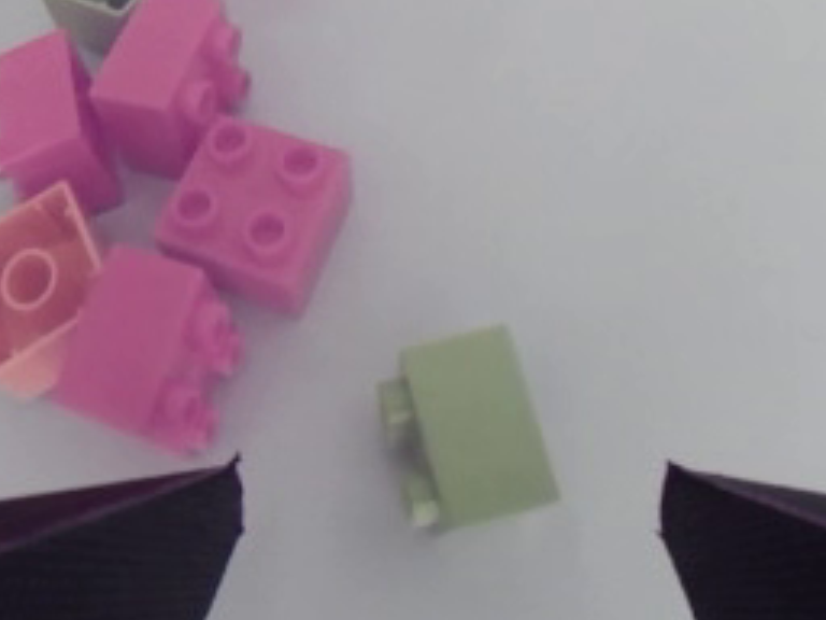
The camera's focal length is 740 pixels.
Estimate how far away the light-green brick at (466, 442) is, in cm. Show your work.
Actual size ≈ 3.0 cm
Edge pixels: (437, 343), (488, 516)
Size in pixels = sqrt((488 - 437)^2 + (516 - 343)^2) = 180 px
Depth = focal length * actual size / size in pixels = 740 * 3.0 / 180 = 12.3 cm
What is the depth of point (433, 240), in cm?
16.2
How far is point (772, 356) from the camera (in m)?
0.160
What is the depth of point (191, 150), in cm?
15.1
